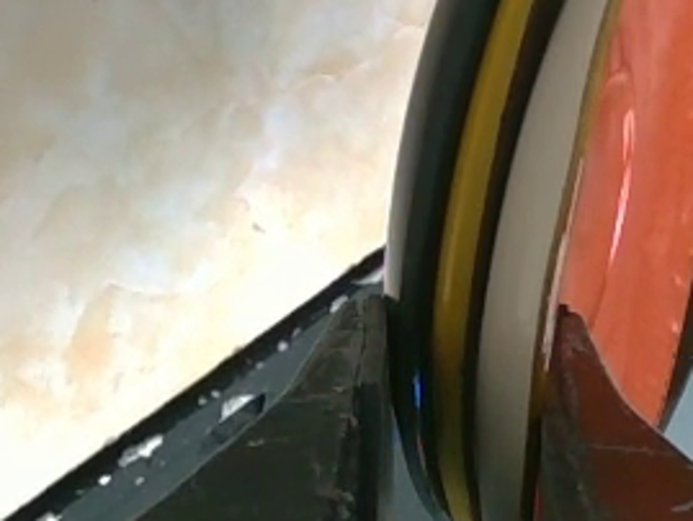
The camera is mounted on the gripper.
depth from camera for pixel 508,163
The distance between the lens and pixel 508,163 is 0.118 meters.

camera to pixel 650,112 distance pls
From where the picture was taken, pixel 650,112 is about 0.168 meters away.

please estimate depth for pixel 379,406
Looking through the camera, pixel 379,406 is about 0.119 meters away.

Looking at this photo, what's the depth of pixel 531,475?
Pixel 531,475 has a depth from the camera of 0.120 meters.

Which is nearest the camera out of pixel 101,519 and pixel 488,272?
Looking at pixel 101,519 and pixel 488,272, the camera sits closer to pixel 488,272.

